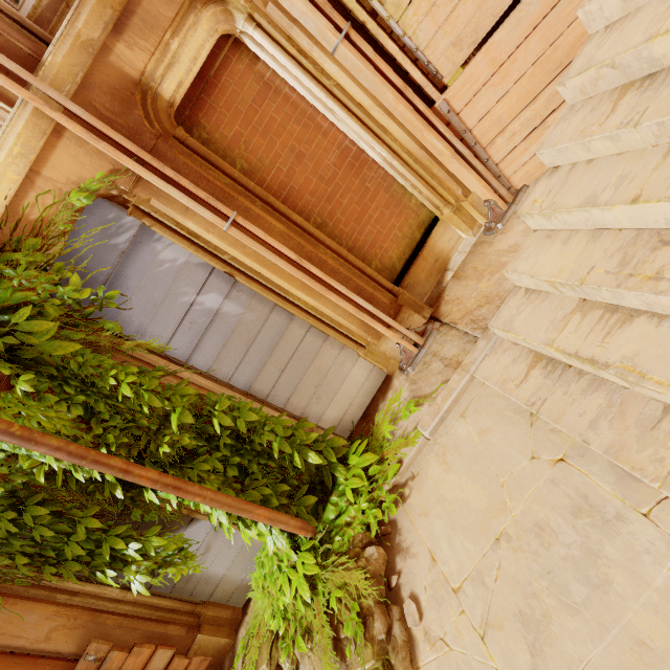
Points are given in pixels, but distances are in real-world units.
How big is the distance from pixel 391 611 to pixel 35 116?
532cm

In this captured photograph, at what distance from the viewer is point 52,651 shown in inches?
157

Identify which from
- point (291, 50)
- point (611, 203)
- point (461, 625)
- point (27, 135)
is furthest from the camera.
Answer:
point (291, 50)

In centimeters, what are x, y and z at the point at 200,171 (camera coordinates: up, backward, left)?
(168, -344, 138)

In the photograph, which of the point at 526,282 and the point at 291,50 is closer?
the point at 526,282

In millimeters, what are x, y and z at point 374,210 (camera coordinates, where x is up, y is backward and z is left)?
(1678, -4531, -531)

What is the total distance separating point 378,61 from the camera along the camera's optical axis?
3512mm

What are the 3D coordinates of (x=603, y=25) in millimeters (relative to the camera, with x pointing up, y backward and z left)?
(2453, -2656, -2129)

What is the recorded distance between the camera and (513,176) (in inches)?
168

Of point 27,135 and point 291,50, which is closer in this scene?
point 27,135

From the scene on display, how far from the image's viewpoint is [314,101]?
3.89 m

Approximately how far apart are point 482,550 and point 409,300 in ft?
9.54

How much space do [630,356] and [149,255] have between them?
434 centimetres

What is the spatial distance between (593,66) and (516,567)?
3.76 meters

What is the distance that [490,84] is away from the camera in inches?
143

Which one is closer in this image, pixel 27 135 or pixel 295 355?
pixel 27 135

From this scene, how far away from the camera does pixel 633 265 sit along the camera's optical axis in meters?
2.21

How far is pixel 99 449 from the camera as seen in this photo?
129 inches

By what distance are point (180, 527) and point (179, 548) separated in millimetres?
490

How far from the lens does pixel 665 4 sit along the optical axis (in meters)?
2.21

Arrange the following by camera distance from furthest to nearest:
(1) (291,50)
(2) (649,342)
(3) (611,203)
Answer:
(1) (291,50) → (3) (611,203) → (2) (649,342)

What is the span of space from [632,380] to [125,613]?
601cm

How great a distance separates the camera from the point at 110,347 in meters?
3.50
